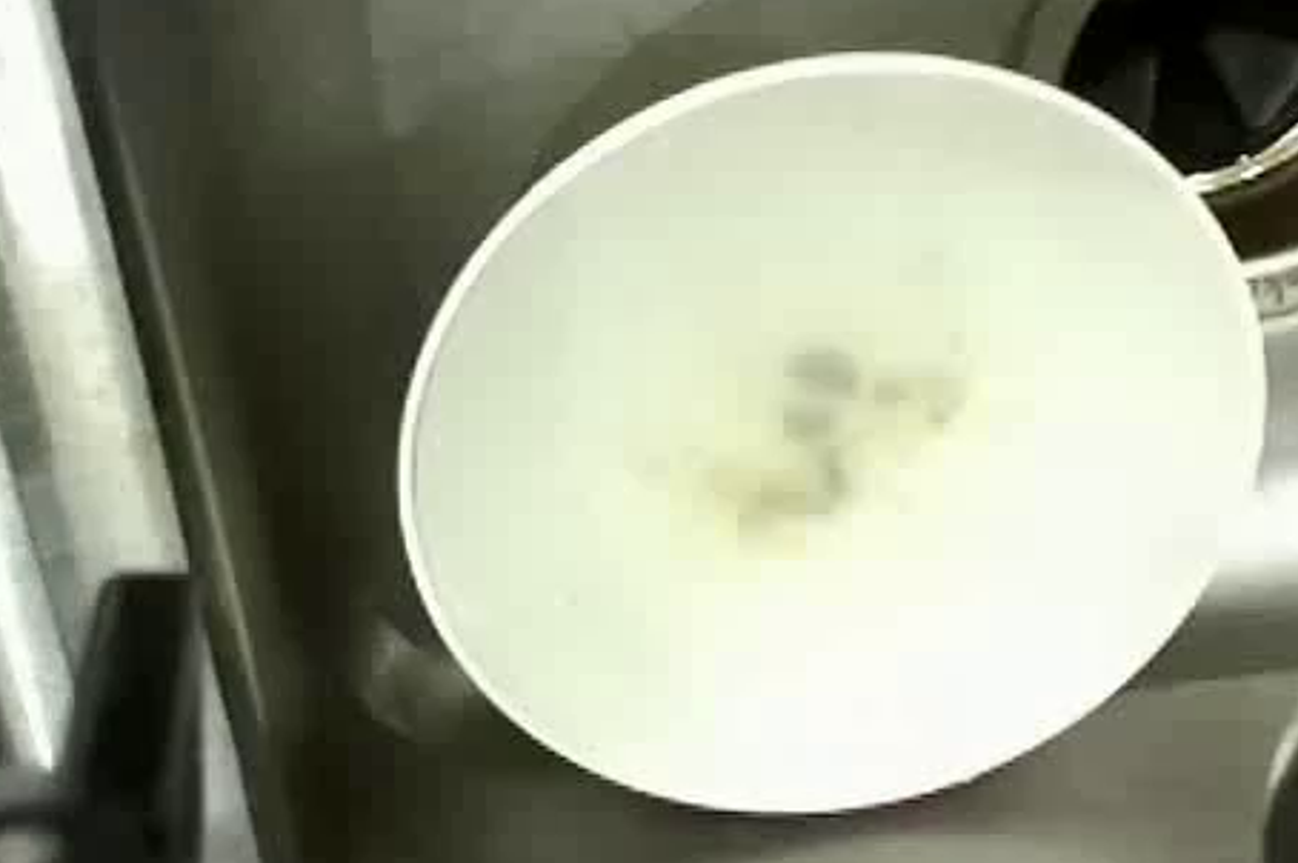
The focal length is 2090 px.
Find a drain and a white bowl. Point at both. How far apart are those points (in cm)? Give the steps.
Drain: at (1276, 21), depth ~ 50.3 cm
White bowl: at (833, 392), depth ~ 47.0 cm
Offset in the image plane ~ 14.4 cm
Depth offset = 50.3 - 47.0 = 3.3 cm
Straight-line distance = sqrt(offset in the image plane**2 + depth offset**2) = sqrt(14.4**2 + 3.3**2) = 14.8 cm
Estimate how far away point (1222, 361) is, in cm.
42.3
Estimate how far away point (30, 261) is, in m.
0.339
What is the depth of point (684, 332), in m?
0.459
